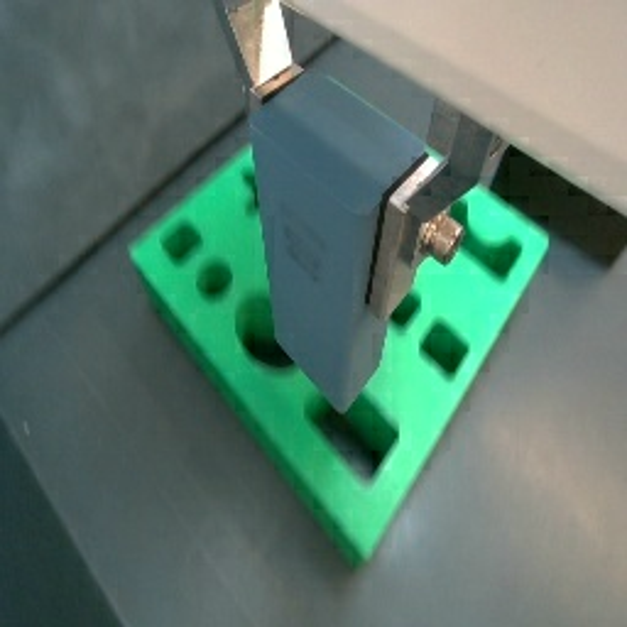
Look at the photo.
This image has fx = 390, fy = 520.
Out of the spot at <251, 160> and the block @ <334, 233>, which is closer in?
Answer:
Out of the spot at <251, 160> and the block @ <334, 233>, closest to the camera is the block @ <334, 233>.
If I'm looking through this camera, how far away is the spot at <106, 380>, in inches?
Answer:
The spot at <106, 380> is at a depth of 12 inches.
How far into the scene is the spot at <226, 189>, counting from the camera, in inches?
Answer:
The camera sees the spot at <226, 189> at a depth of 12 inches.
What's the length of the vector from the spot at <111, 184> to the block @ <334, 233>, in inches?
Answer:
Measured point to point, the spot at <111, 184> and the block @ <334, 233> are 12 inches apart.
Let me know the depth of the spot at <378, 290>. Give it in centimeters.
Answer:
The spot at <378, 290> sits 13 centimeters from the camera.
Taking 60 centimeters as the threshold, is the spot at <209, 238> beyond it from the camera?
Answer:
no
